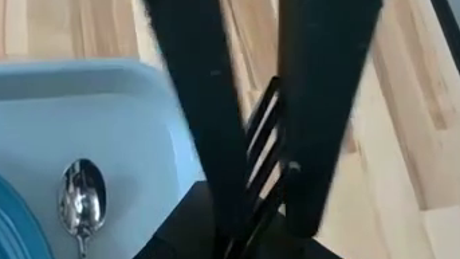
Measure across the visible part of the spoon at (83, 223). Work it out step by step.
Real size ≈ 2.8 cm
Opposite edges: (63, 222), (103, 225)
Size in pixels = sqrt((103 - 63)^2 + (225 - 222)^2) = 40 px
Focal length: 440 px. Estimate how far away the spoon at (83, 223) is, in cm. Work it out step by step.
Depth = focal length * real size / size in pixels = 440 * 2.8 / 40 = 30.8 cm
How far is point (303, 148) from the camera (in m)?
0.067
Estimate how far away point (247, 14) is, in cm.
40.1
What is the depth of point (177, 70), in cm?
6.9
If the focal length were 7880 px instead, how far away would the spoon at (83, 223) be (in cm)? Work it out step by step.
Depth = focal length * real size / size in pixels = 7880 * 2.8 / 40 = 551.6 cm
